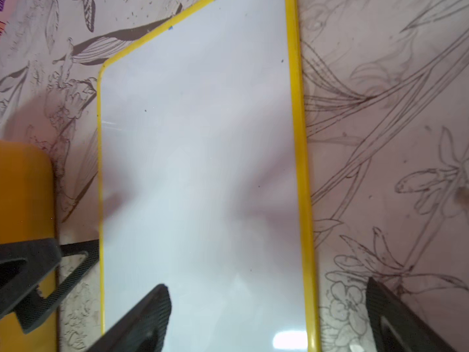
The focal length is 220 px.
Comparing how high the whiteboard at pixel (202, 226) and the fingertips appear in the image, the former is higher.
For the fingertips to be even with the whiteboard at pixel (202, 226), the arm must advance 0.06 metres.
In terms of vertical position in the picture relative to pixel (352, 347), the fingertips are further up.
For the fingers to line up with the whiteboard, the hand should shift 0.05 metres left.
